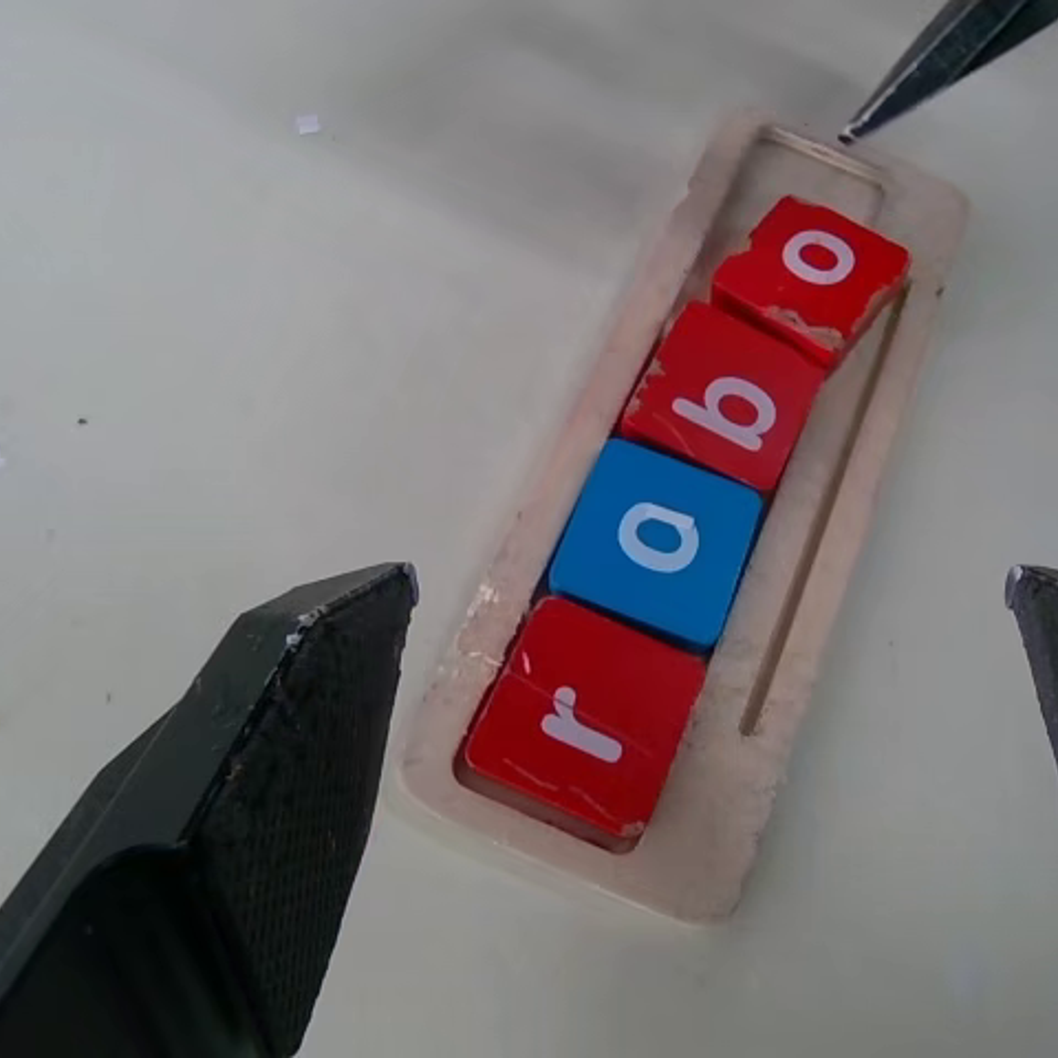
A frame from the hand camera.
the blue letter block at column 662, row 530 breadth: 3.0 centimeters
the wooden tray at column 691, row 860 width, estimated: 5.8 centimeters
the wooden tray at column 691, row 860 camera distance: 13.8 centimeters
